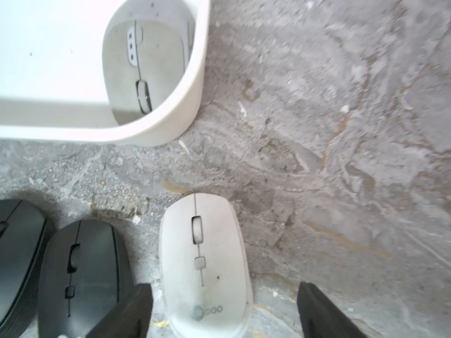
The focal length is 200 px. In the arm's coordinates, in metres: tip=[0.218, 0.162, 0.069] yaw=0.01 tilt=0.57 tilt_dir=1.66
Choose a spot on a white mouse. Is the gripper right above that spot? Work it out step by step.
White mouse: at (207, 289)
Going straight down, the gripper lands at: (238, 270)
Error right in the picture ≈ -0.019 m
Error up in the picture ≈ -0.011 m
Picture right, in the arm's axes = (cos(yaw), sin(yaw)) = (cos(0.01), sin(0.01)) = (1.000, 0.010)
Picture up, in the arm's axes = (-sin(yaw), cos(yaw)) = (-0.010, 1.000)
Move = error right × picture right + error up × picture up = -0.019 × (1.000, 0.010) + (-0.011) × (-0.010, 1.000) = (-0.019, -0.011) m
Goal = tip + move = (0.218, 0.162) + (-0.019, -0.011) = (0.199, 0.151) m
Distance to move = √((-0.019)² + (-0.011)²) = 0.022 m
Lined up (within 0.02 m)? 0.022 ≥ 0.02, so no
